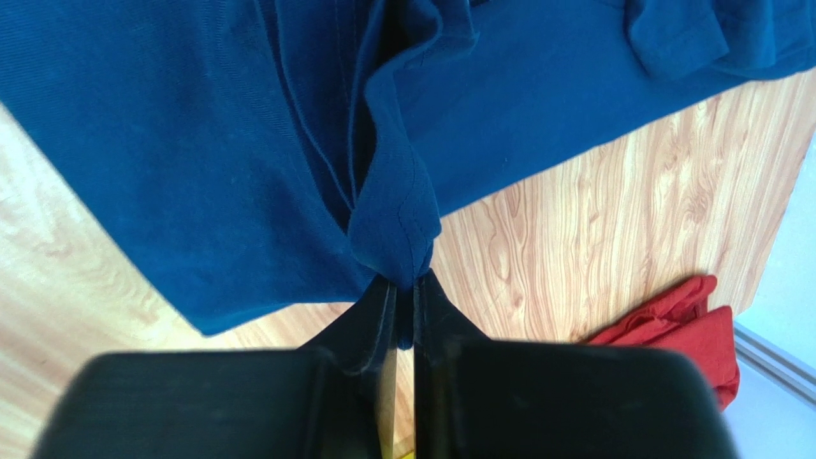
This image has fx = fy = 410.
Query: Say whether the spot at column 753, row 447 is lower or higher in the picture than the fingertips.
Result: Lower
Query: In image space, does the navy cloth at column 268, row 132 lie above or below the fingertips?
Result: Above
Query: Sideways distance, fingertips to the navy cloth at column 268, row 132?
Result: Left 5.6 centimetres
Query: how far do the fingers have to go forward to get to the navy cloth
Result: Approximately 5.9 centimetres
